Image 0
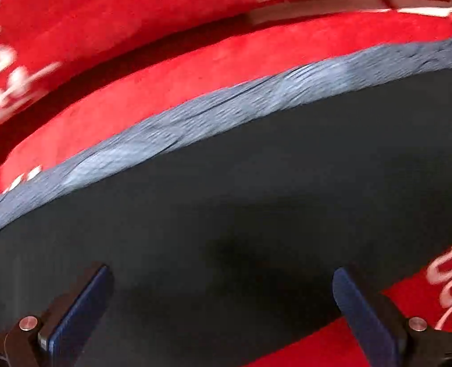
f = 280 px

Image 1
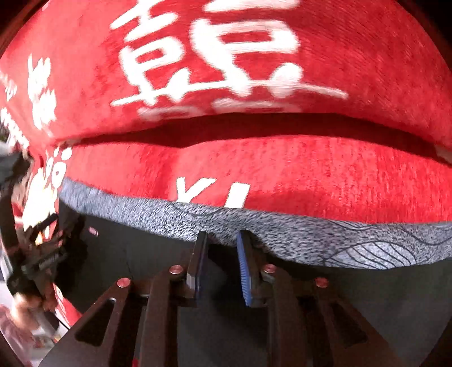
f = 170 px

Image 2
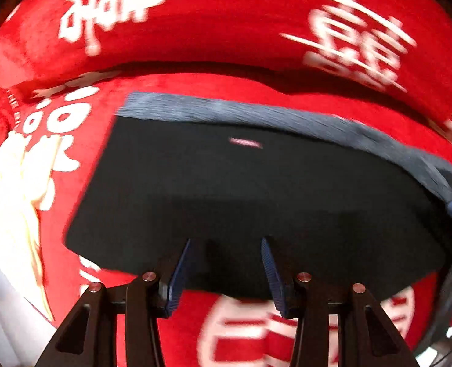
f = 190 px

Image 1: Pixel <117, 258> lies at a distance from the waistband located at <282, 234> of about 17 cm.
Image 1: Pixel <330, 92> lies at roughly 9 cm from the camera.
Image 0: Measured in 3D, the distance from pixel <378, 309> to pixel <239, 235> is 10 cm.
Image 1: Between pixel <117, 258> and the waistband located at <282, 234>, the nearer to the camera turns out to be the waistband located at <282, 234>.
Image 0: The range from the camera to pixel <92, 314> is 9 cm.
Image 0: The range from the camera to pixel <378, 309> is 8 cm.
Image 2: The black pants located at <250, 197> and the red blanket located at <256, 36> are 20 cm apart.
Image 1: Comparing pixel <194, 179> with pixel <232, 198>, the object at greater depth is pixel <194, 179>.
